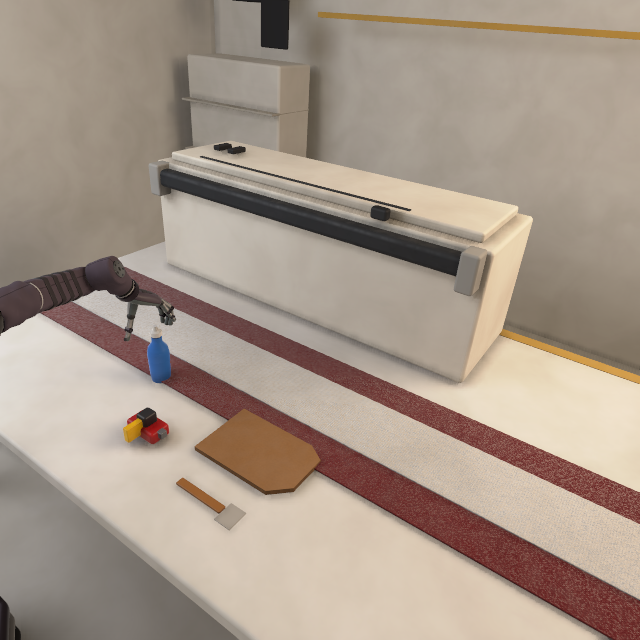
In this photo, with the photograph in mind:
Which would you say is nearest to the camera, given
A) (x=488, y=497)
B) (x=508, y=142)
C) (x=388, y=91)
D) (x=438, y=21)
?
(x=488, y=497)

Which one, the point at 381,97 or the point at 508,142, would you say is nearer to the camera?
the point at 508,142

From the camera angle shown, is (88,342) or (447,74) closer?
(88,342)

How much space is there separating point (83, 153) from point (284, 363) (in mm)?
2621

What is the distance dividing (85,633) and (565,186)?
125.48 inches

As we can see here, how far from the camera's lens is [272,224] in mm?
1926

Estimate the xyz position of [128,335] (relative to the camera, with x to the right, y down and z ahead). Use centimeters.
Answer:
(-54.5, 4.4, 146.5)

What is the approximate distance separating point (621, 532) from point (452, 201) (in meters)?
1.098

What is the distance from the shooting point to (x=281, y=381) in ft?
5.462

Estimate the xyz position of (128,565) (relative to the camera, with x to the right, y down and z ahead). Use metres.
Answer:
(-0.708, 0.907, 1.902)

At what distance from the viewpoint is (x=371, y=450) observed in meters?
1.422

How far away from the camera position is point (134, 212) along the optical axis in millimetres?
3995

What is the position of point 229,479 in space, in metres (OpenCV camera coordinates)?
(-0.233, 0.410, 1.323)

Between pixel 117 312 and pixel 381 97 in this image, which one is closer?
pixel 117 312

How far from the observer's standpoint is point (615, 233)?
3005mm

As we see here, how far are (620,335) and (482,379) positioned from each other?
196.0 centimetres

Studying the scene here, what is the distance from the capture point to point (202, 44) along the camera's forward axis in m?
3.997

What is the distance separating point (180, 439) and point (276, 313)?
759 millimetres

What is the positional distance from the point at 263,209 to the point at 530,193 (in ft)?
6.714

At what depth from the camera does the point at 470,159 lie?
3.313 meters

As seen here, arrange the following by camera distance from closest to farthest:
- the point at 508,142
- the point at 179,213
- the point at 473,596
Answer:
the point at 473,596 → the point at 179,213 → the point at 508,142

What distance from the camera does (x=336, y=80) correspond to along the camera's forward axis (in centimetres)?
362.8

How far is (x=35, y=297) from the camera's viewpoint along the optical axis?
1080mm
